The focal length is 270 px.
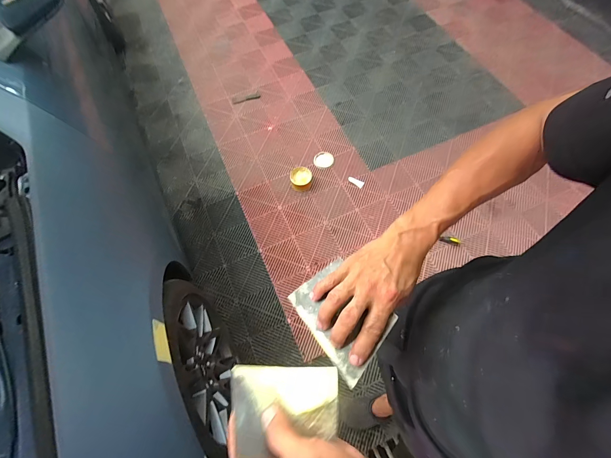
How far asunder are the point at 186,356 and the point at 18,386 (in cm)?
42.5

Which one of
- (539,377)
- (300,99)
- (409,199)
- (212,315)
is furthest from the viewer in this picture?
(300,99)

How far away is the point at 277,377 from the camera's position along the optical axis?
323 millimetres

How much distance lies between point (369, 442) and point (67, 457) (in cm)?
108.3

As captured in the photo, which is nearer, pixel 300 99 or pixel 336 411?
pixel 336 411

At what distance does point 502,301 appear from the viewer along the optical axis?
275 millimetres

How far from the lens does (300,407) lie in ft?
1.011

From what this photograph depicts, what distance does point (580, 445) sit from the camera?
0.174 m

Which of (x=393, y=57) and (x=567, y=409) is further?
(x=393, y=57)

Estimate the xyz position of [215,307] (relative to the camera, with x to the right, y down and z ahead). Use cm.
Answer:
(-45.1, 39.4, 137.6)

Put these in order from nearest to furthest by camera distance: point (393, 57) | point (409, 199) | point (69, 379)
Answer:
point (69, 379)
point (409, 199)
point (393, 57)

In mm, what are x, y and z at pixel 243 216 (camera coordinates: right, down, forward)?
(-369, -71, 1624)

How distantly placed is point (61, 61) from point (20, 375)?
4.554ft

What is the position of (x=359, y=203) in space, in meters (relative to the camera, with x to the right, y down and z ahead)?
(0.322, -0.154, 1.626)

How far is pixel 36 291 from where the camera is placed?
21.26 inches

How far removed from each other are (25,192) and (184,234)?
35.23 inches

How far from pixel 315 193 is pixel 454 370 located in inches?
55.07

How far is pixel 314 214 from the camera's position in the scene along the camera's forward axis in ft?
5.225

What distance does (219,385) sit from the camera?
101.0 centimetres

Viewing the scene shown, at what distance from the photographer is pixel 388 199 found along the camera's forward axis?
1622 mm

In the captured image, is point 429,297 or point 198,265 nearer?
point 429,297

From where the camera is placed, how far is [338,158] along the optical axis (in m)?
1.762

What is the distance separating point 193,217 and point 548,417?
65.36 inches
